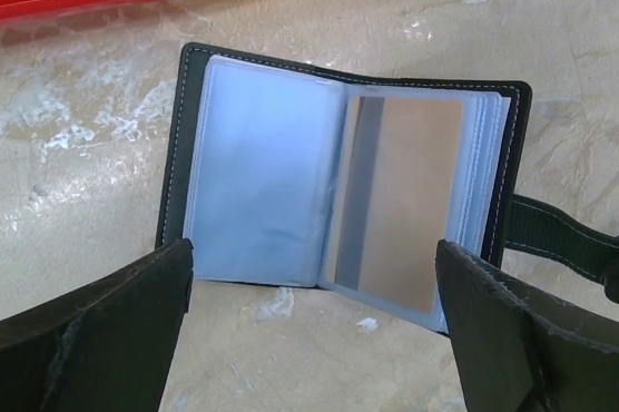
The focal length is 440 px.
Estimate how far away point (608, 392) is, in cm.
5.7
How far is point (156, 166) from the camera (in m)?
0.192
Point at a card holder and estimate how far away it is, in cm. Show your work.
Position in the image: (313, 177)
Opposite edges: (167, 164), (505, 210)
Apparent size = √((505 - 167)² + (210 - 164)²) = 341 px
True size ≈ 13.8 cm
Depth = focal length · true size / apparent size = 440 · 13.8 / 341 = 17.8 cm
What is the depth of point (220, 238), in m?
0.189
